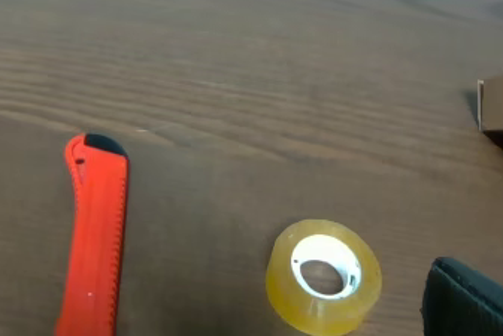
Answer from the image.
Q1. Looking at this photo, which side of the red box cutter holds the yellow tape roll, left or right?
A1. Right

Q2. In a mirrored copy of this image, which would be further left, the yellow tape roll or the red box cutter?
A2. The yellow tape roll

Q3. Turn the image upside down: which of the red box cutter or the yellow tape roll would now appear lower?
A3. The red box cutter

